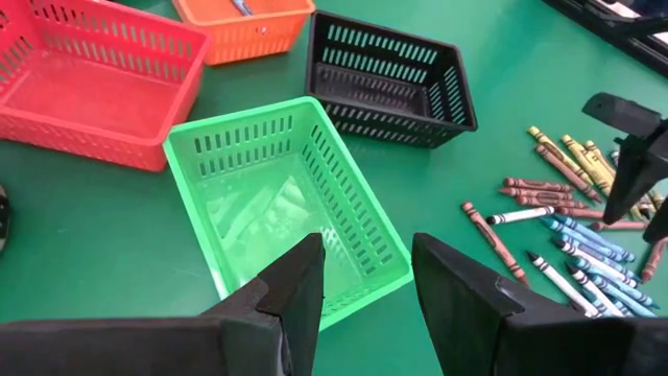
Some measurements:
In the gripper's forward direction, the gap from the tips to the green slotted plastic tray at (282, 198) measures one hundred fifty-eight millimetres.
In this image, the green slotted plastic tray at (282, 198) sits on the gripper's left.
